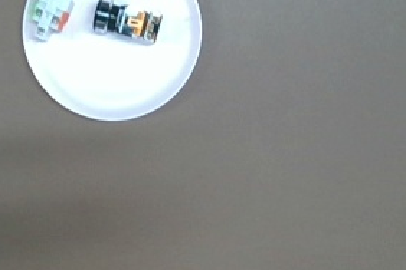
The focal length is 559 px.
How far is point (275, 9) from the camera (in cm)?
58.5
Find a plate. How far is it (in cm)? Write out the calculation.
Pixel: (103, 83)
Endpoints: (22, 30), (200, 30)
Span in pixels = 200 - 22 = 178 px
Real span ~ 18.5 cm
Distance = focal length * real span / span in pixels = 559 * 18.5 / 178 = 58.1 cm
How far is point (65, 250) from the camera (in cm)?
61.9
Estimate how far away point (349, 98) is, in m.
0.594
